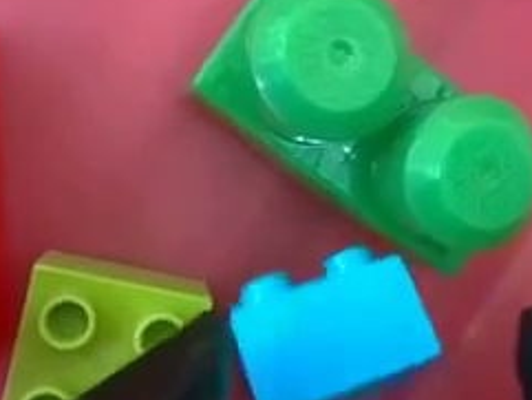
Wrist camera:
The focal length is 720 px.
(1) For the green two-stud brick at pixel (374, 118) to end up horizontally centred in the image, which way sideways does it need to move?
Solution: Left
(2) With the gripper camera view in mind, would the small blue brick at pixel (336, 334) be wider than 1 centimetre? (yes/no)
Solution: Yes
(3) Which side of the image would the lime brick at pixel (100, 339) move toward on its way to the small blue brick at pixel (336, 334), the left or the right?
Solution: Right
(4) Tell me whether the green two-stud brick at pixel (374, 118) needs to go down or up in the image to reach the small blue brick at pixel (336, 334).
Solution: Down
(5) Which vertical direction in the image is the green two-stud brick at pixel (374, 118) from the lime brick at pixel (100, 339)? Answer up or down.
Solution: Up
